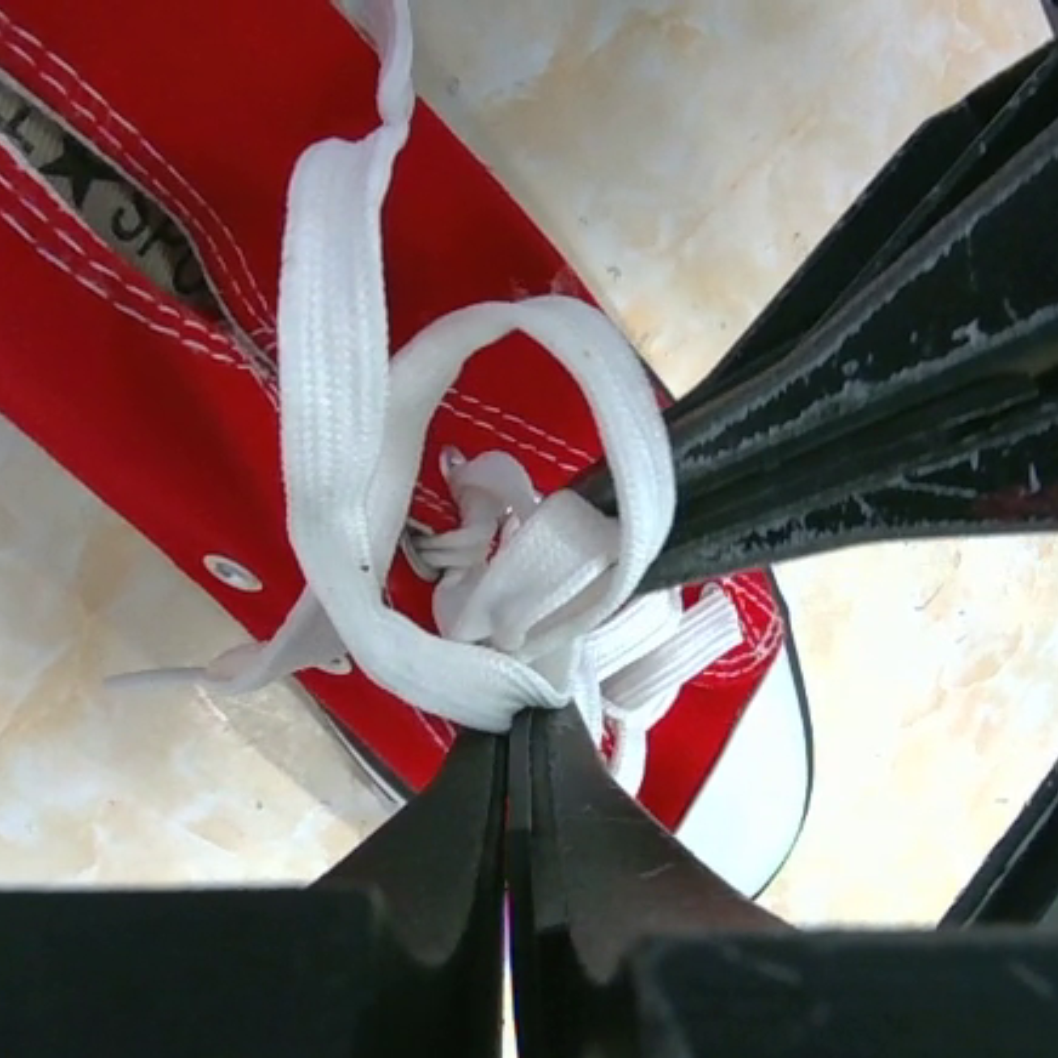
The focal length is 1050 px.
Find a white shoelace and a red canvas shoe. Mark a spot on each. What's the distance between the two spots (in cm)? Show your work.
White shoelace: pixel (549, 641), depth ≈ 12.9 cm
Red canvas shoe: pixel (190, 387), depth ≈ 11.5 cm
Difference in the image plane ≈ 4.9 cm
Depth difference = 12.9 − 11.5 = 1.4 cm
Distance = √(difference in the image plane² + depth difference²) = √(4.9² + 1.4²) = 5.1 cm
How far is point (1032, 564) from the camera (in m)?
0.303
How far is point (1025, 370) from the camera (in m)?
0.098
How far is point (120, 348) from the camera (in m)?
0.109
